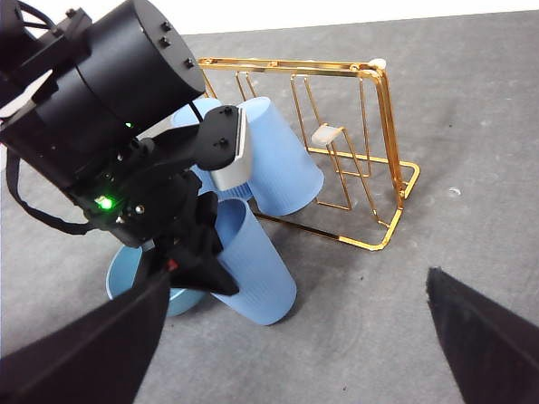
Operator: How much lateral travel brings the tool tip in line with the held cup at x=258, y=273? Use cm. Count right as positive.
Robot: -3.3
Operator: How far ahead of the fingertips is the held cup at x=258, y=273, measured along the gripper's pointing direction? Use cm.
Robot: 18.9
